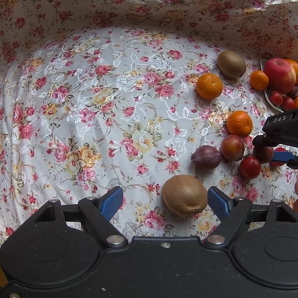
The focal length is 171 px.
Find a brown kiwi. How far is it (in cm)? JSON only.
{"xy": [184, 195], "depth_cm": 18.4}
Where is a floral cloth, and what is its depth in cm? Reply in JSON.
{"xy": [84, 114], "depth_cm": 21.9}
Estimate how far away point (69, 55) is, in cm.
23.9
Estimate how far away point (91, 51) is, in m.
0.25
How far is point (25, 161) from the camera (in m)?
0.18
